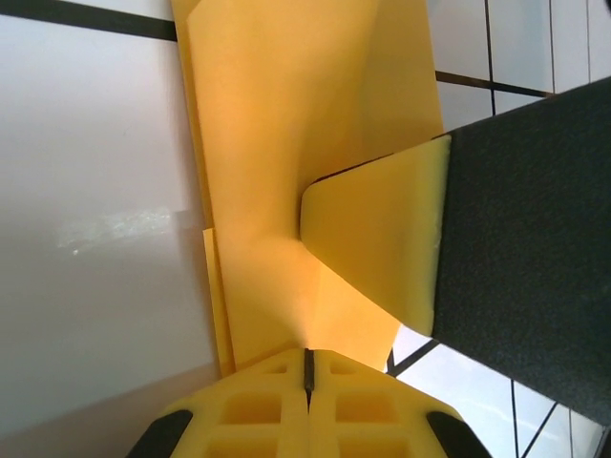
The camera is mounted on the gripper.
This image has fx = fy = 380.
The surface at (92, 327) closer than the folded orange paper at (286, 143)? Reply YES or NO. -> YES
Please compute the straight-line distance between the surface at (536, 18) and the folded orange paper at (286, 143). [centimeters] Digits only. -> 21.5
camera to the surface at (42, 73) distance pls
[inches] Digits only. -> 2.4
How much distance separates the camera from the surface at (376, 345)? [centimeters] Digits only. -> 11.6
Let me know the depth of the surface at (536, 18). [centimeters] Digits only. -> 21.8
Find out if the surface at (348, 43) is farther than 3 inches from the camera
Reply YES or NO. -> YES
